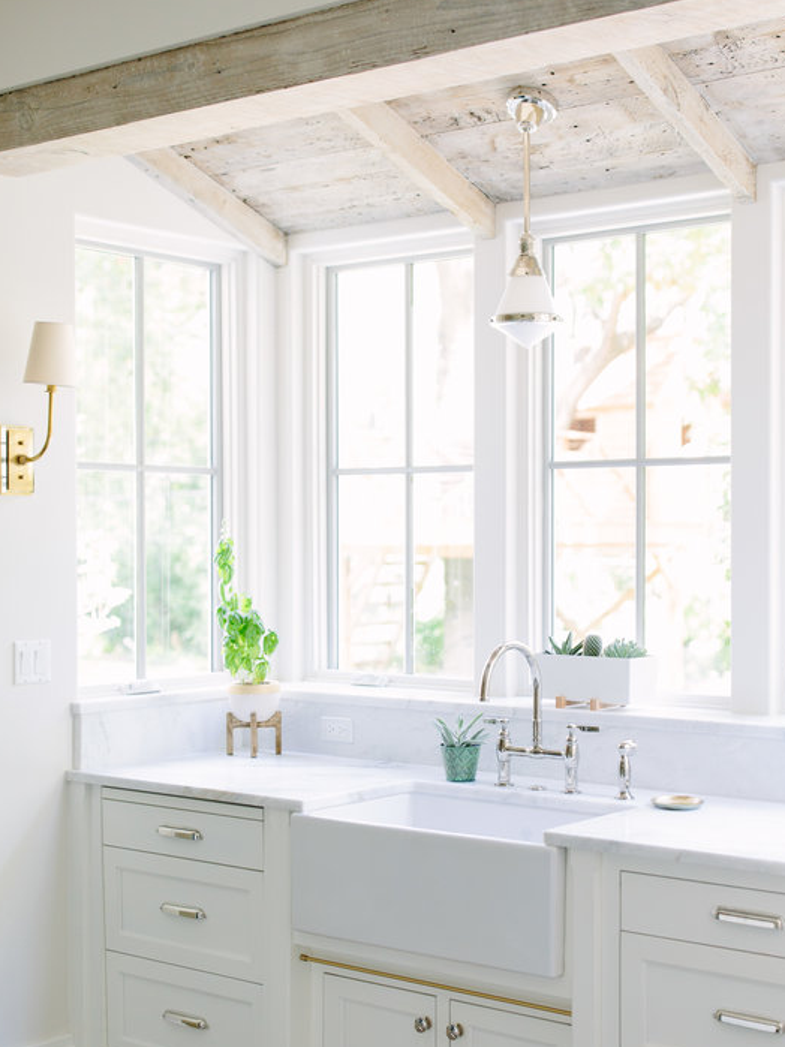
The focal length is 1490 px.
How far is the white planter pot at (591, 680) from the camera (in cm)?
351.8
